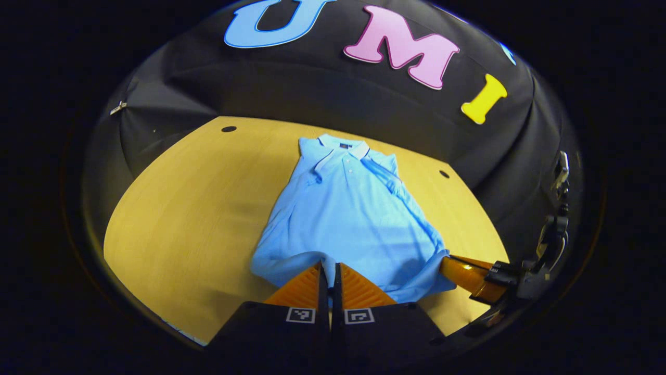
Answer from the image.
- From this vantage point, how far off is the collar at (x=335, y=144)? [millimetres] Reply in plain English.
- The collar at (x=335, y=144) lies at roughly 498 millimetres from the camera.
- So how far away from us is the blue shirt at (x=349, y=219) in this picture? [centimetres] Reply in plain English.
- The blue shirt at (x=349, y=219) is at a depth of 28.7 centimetres.
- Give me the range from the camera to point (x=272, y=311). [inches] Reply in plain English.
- Point (x=272, y=311) is at a depth of 2.3 inches.
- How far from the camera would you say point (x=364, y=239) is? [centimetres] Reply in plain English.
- From the lens, point (x=364, y=239) is about 26.1 centimetres away.
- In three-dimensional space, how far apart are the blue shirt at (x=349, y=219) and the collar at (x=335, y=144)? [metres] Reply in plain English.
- distance from the blue shirt at (x=349, y=219) to the collar at (x=335, y=144) is roughly 0.305 metres
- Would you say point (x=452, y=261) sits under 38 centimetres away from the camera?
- yes
